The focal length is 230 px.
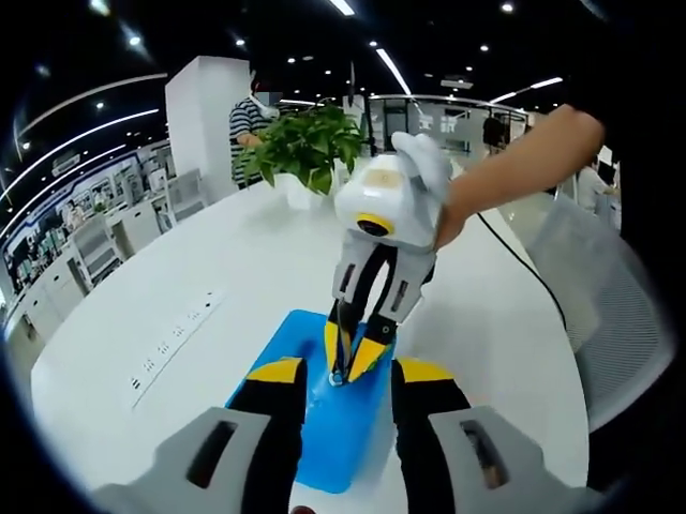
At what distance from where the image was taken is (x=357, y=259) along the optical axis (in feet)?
0.665

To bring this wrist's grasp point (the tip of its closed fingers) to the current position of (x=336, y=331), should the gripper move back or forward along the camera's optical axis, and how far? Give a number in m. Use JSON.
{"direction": "forward", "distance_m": 0.076}

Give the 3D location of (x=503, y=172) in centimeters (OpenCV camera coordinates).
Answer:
(15.9, -8.7, 18.0)

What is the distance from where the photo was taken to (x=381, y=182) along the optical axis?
0.448ft

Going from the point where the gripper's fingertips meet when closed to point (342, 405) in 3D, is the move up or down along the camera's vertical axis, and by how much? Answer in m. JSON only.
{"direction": "down", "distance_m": 0.092}

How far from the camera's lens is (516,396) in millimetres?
164

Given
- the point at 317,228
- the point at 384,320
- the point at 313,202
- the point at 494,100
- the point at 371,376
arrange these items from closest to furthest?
1. the point at 384,320
2. the point at 371,376
3. the point at 317,228
4. the point at 313,202
5. the point at 494,100

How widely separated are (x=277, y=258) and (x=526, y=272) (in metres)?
0.512

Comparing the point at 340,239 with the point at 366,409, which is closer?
the point at 366,409

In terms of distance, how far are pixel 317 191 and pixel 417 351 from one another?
1.630 ft

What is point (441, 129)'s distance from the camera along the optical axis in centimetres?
484.4

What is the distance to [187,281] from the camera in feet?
1.328

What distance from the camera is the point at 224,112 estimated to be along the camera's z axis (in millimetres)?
2332

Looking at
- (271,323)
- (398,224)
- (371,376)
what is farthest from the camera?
(271,323)

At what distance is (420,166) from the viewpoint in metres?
0.130

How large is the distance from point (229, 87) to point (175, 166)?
1.463 metres

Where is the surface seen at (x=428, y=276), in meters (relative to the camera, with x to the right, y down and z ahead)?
(0.066, 0.016, 0.179)

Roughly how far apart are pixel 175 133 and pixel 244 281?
354.8 centimetres

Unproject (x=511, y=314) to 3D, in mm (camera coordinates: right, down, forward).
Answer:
(248, 86, 270)

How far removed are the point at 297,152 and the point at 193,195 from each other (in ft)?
7.273

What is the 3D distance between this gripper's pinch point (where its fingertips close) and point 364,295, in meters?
0.096

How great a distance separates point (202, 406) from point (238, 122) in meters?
1.455

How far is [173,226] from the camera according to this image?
1.757 metres

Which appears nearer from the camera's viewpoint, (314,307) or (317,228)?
(314,307)

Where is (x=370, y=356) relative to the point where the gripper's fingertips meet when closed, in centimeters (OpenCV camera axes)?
(1.5, 2.3, 5.8)

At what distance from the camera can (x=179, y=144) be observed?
2.318 m

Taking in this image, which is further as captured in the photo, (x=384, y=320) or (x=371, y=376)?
(x=371, y=376)
